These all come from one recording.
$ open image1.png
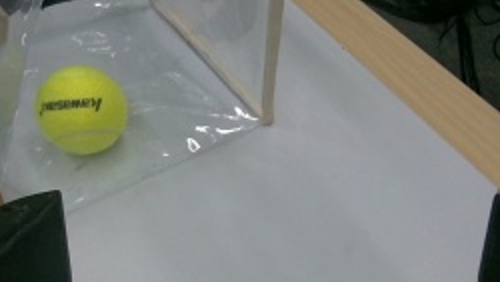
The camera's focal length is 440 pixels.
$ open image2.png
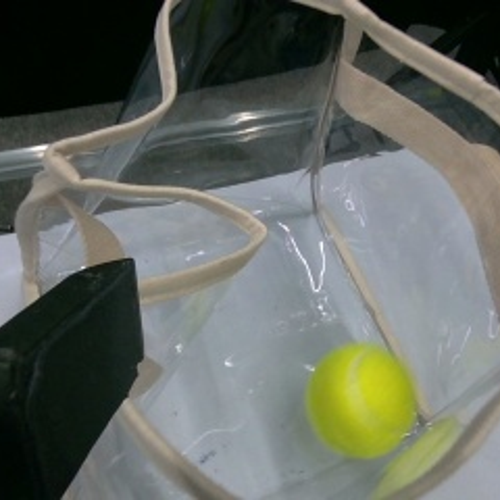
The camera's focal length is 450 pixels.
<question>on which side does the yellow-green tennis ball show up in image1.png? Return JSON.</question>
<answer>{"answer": "left"}</answer>
